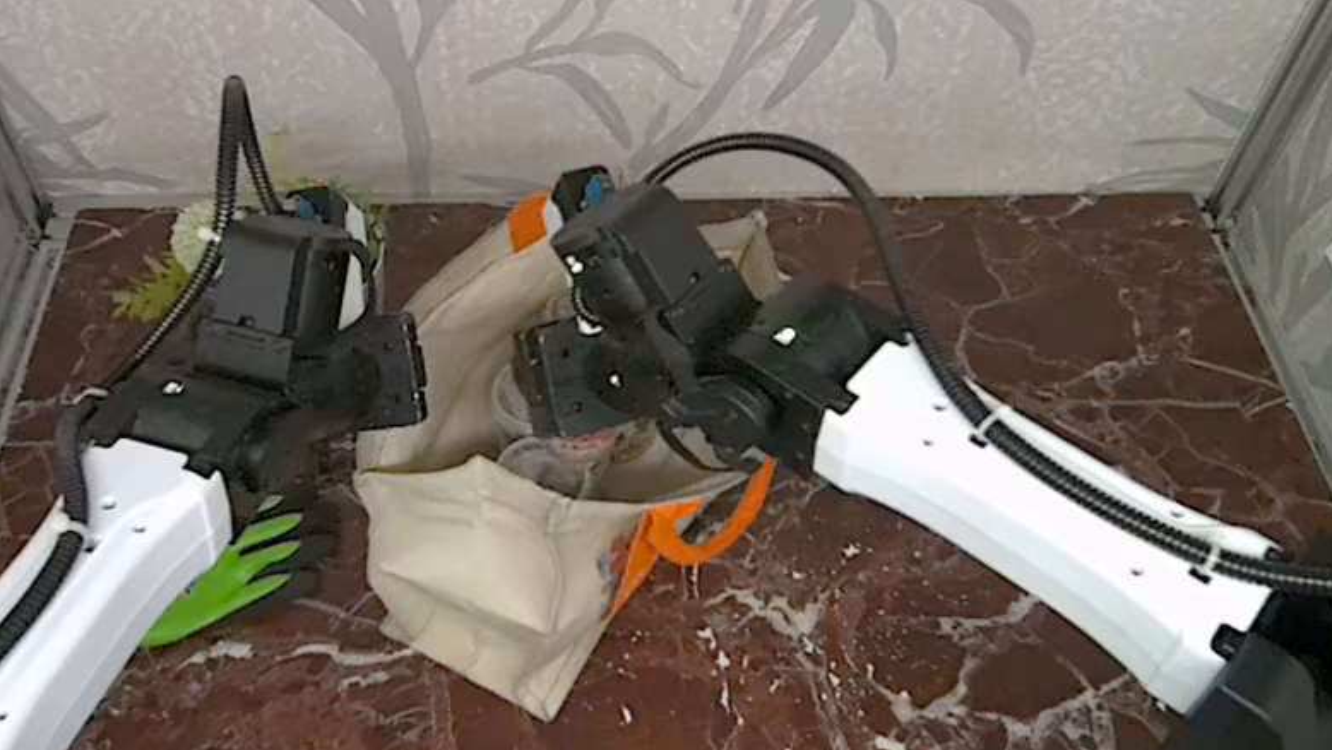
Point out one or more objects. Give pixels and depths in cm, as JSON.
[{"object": "green black garden glove", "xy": [238, 579], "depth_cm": 96.1}]
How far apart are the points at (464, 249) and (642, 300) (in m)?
0.282
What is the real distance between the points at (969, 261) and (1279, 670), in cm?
76.8
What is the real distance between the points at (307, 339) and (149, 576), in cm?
16.0
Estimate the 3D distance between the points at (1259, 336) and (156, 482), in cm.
100.2
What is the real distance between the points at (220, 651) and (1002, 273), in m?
0.767
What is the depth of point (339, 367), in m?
0.705
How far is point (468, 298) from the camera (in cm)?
88.8
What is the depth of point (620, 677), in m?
0.926
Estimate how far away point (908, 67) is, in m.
1.162
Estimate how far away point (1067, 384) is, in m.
1.102
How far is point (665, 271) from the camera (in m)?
0.600
